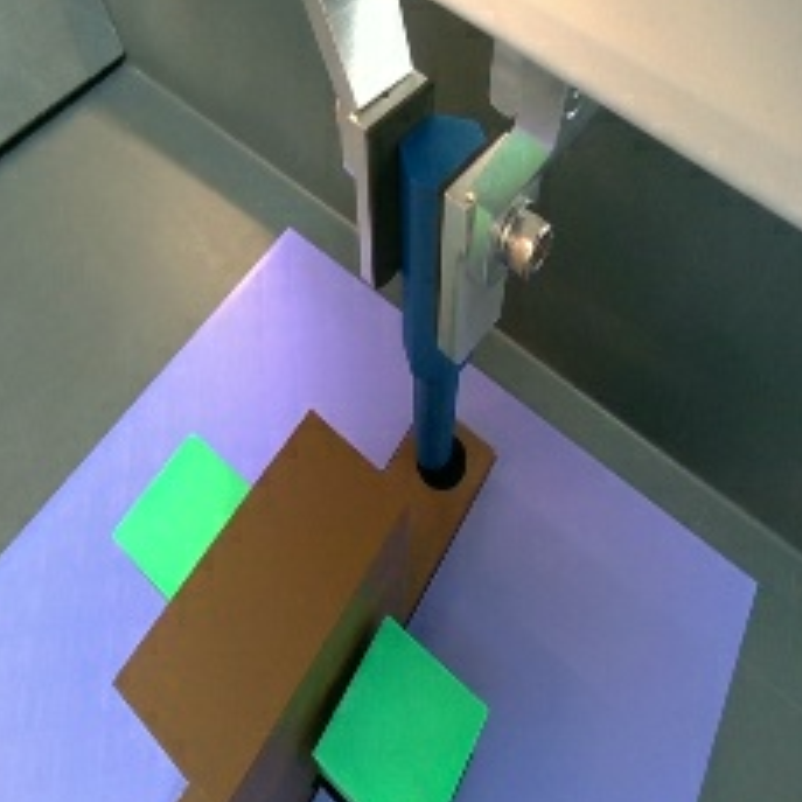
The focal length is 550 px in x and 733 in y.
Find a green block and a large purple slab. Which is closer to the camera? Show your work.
Green block: at (397, 747), depth ≈ 12.5 cm
Large purple slab: at (600, 639), depth ≈ 19.0 cm
Depths: 12.5 < 19.0
Answer: green block
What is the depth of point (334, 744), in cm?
12.5
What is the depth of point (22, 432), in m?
0.280
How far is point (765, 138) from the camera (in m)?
0.060
